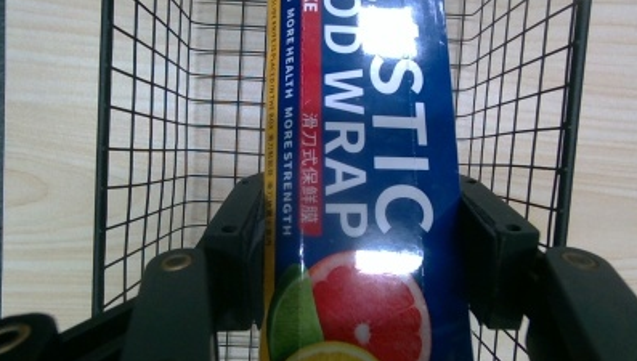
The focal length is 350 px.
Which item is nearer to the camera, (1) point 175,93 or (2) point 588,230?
(1) point 175,93

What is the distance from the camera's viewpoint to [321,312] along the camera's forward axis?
7.5cm

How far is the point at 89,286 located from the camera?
0.186 meters

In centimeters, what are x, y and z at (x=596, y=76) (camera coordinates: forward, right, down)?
(18.7, 15.2, -5.7)

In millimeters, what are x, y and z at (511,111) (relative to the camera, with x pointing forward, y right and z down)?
(187, 105, -38)

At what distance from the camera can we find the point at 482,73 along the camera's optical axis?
0.185 meters

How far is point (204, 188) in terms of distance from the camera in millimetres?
184

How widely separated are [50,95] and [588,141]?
287 millimetres

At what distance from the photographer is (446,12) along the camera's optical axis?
183 mm

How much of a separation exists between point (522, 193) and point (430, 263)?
0.461ft

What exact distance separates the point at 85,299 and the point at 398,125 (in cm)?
19.2

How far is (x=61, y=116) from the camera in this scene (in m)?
0.178

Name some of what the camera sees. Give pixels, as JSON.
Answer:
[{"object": "black wire basket", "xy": [158, 145]}]

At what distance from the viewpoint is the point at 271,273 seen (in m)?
0.080

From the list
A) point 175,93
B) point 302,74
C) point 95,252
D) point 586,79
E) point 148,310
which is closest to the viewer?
point 148,310

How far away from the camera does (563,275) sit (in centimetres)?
6.2

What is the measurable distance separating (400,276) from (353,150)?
31mm

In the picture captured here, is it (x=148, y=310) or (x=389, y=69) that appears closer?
(x=148, y=310)
